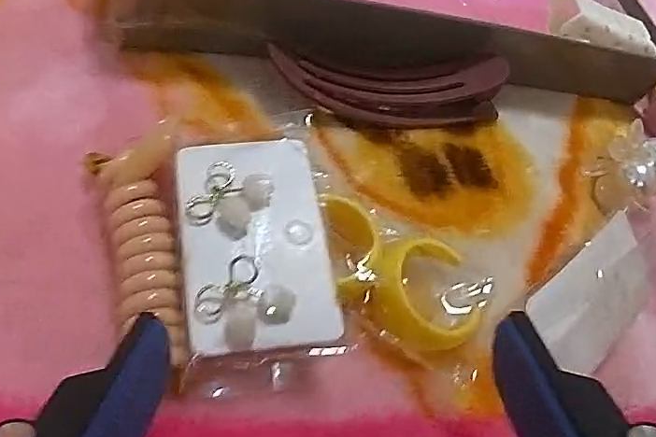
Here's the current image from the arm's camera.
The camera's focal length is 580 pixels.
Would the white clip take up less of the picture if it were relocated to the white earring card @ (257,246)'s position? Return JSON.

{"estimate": "no"}

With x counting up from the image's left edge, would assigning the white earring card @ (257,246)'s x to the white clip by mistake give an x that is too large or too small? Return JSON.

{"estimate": "too small"}

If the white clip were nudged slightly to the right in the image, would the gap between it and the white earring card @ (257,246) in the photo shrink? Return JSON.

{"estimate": "no"}

